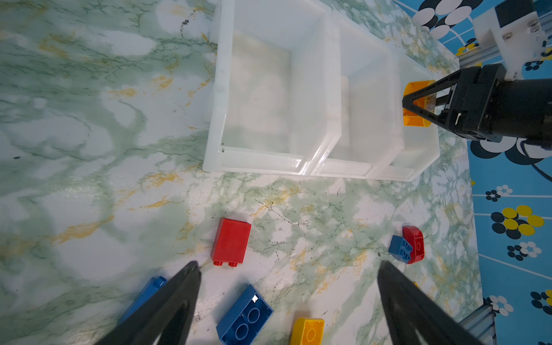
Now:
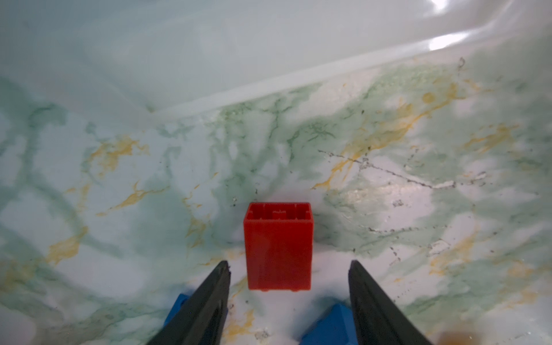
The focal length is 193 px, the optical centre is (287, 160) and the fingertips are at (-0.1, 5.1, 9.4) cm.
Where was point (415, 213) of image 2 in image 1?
[285, 234]
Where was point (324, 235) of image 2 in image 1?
[249, 241]
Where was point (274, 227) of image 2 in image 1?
[233, 232]
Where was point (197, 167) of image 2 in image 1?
[202, 195]
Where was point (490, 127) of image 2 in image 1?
[307, 204]
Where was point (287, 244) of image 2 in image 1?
[236, 241]
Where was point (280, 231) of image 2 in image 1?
[235, 234]
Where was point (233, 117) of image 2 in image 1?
[226, 178]
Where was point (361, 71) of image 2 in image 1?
[273, 174]
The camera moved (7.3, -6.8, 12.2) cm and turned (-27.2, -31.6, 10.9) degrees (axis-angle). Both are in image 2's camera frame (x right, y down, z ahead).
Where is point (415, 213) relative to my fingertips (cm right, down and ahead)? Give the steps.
Match in image 1: (285, 234)
Lens distortion: small, but non-square pixels can throw off triangulation
Depth by eye ≈ 10.2 cm
Right of the camera ≈ 6.7 cm
Down from the camera ≈ 2.6 cm
Offset = (right, down, depth) - fingertips = (6.7, 2.6, 10.2) - (-0.1, 5.1, 9.4) = (6.8, -2.5, 0.8) cm
Is that point where the fingertips would close? no
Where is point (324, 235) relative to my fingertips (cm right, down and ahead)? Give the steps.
Match in image 1: (249, 241)
Lens distortion: small
Corrected for the turn = (249, 241) rotated by (27.2, 31.6, -10.9) degrees = (366, 140)
Parallax in y = 140 - 235 = -95 px
Pixels from centre = 140 - 160 = -20 px
Depth = (focal length * move down - pixels from centre * move ahead) / parallax = (193 * (-6.8) - (-20) * 12.2) / (-95) = (-1312.4 - (-244)) / (-95) = -1068.4 / (-95) = 11.2 cm
Right of the camera ≈ 2.1 cm
Down from the camera ≈ 4.1 cm
Offset = (right, down, depth) - fingertips = (2.1, 4.1, 11.2) - (-0.1, 5.1, 9.4) = (2.2, -1.0, 1.8) cm
Is that point where the fingertips would close? no
